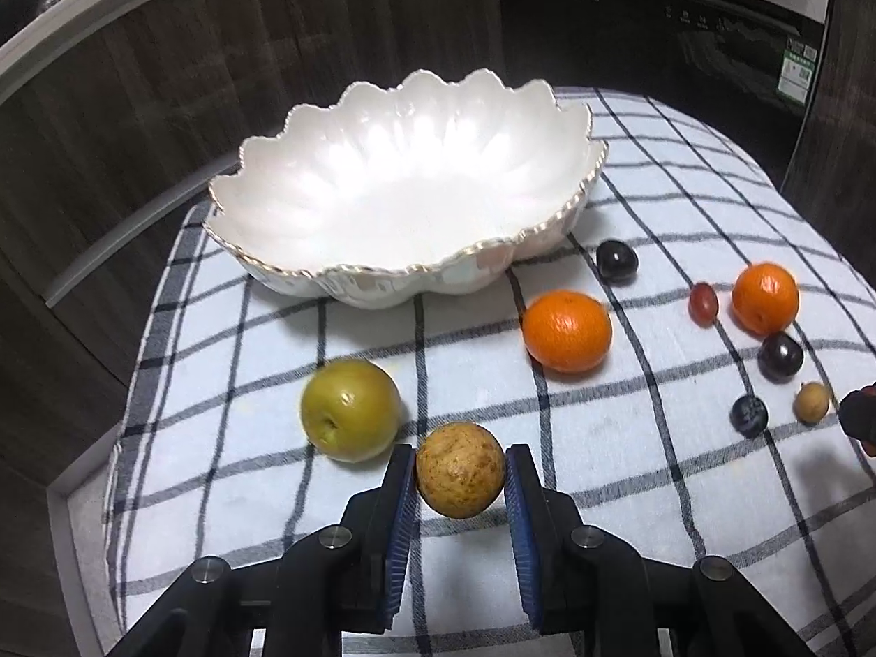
Prompt: Consider two claims. First: the round tan speckled fruit seen at x=458, y=466 is farther from the lens than the green apple. Second: the green apple is farther from the lens than the round tan speckled fruit seen at x=458, y=466. Which one is correct, the second claim or the first claim?
Response: the second claim

Prompt: Would the green apple need a longer hook than the round tan speckled fruit seen at x=458, y=466 to pull it in to the camera?
Response: yes

Prompt: Dragging the checked cloth seen at x=214, y=466 to the right in the image: away from the centre or toward the centre?
Response: toward the centre

